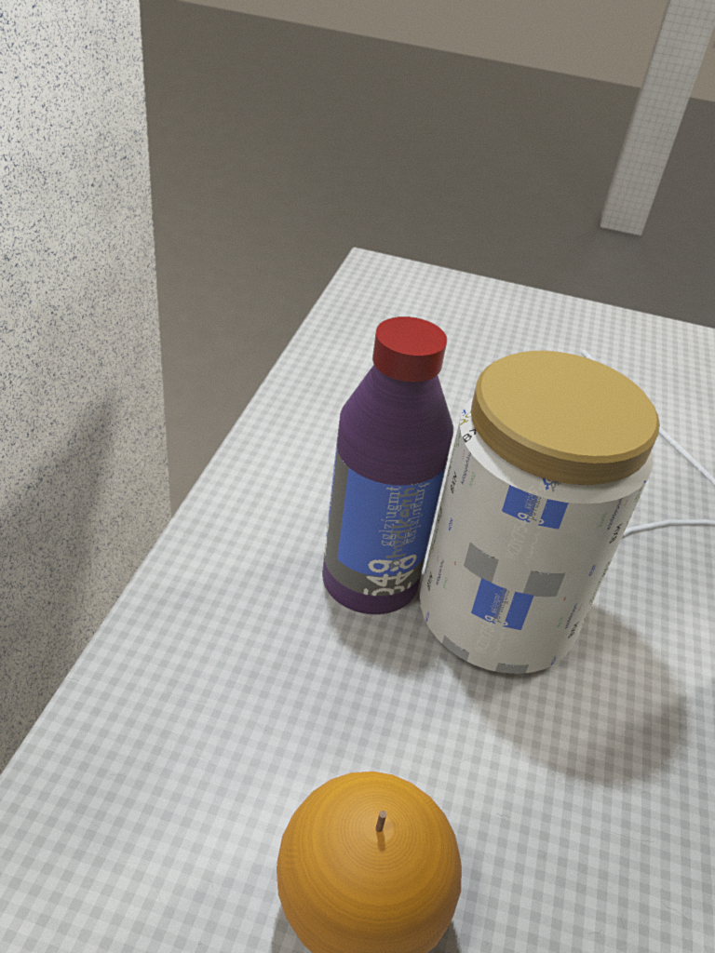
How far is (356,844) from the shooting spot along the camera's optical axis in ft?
0.90

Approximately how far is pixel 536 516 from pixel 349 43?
4.67 m

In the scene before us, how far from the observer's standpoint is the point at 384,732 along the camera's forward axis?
0.38 metres

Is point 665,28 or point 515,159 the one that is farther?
point 515,159

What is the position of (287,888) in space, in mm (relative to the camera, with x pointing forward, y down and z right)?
(282, 139, -24)

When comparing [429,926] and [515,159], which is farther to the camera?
[515,159]

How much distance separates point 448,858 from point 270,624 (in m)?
0.16

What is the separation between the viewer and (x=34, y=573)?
73.9 centimetres

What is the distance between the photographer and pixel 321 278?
2.46m

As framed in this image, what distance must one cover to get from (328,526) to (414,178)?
293.0cm

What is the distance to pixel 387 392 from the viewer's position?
1.144 feet

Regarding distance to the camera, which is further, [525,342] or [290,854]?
[525,342]

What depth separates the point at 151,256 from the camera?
2.624 feet

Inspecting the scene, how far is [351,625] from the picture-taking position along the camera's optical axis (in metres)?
0.42

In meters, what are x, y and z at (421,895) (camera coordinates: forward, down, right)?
(0.271, 0.136, 0.021)

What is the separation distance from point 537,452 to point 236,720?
0.585 feet

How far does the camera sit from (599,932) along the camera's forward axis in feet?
1.05
